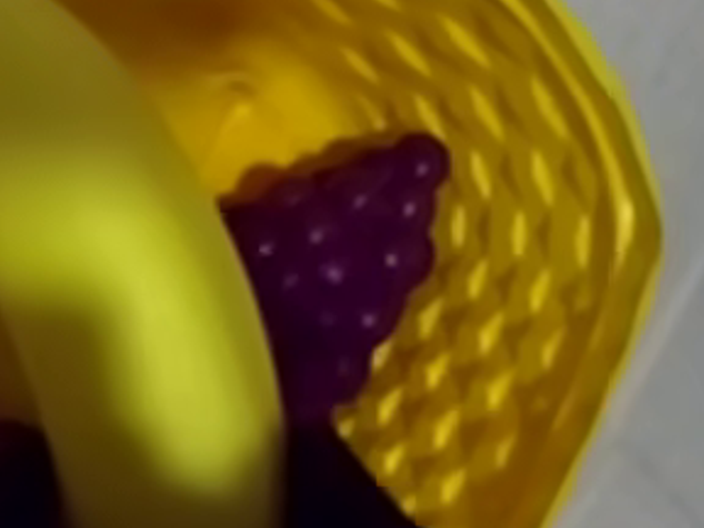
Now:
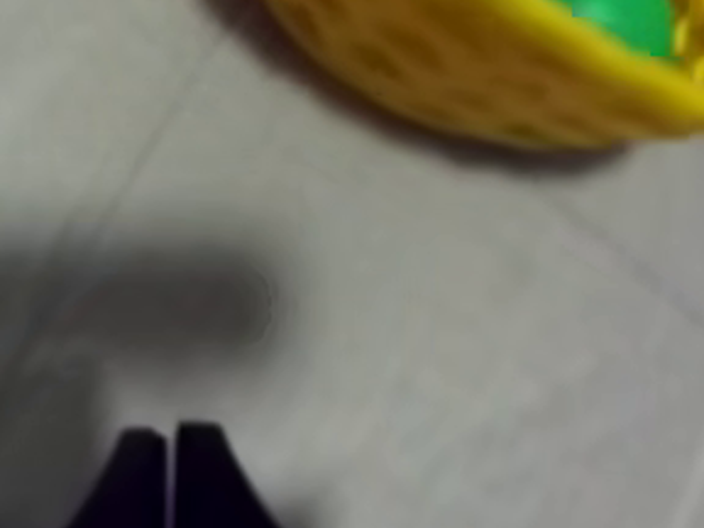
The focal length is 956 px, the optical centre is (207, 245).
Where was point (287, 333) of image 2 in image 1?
out of view
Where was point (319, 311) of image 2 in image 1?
out of view
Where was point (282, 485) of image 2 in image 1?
out of view
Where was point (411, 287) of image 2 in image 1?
out of view
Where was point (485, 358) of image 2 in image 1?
out of view
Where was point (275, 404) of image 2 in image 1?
out of view
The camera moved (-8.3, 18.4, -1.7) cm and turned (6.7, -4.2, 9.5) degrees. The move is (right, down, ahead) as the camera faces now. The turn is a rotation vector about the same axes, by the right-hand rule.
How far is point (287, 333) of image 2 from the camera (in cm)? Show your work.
In image 1: out of view, so can't triangulate
Estimated depth ≈ 25.6 cm
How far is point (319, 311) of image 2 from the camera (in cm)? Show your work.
In image 1: out of view, so can't triangulate
Estimated depth ≈ 25.9 cm
